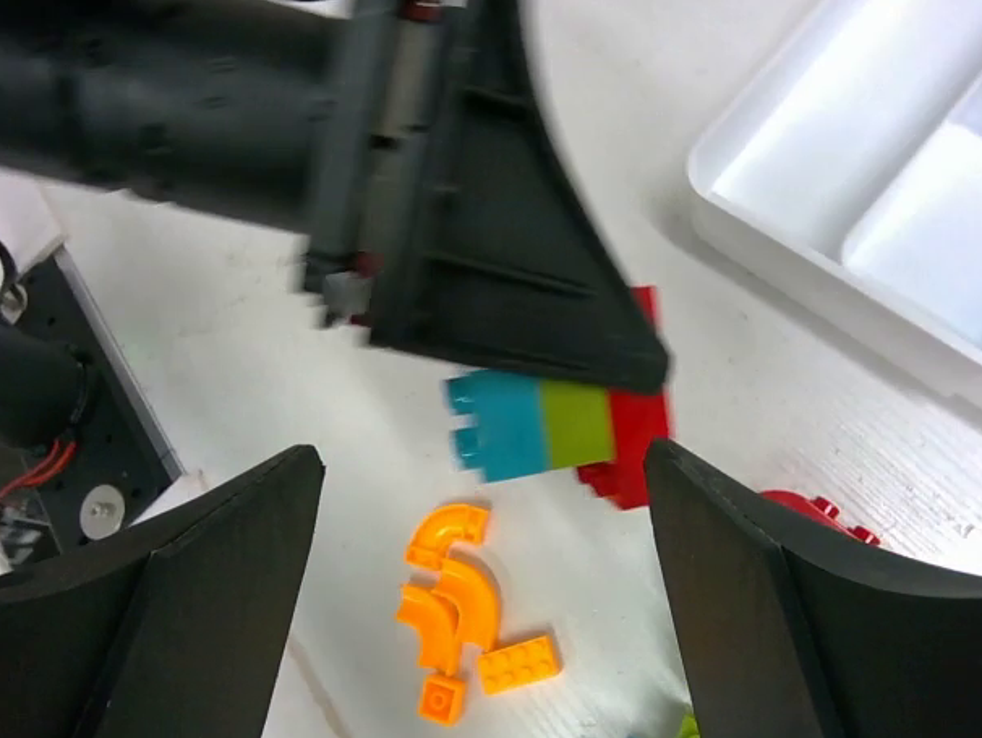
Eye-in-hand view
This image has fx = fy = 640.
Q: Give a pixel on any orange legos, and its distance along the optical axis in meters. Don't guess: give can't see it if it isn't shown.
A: [454, 604], 0.280 meters
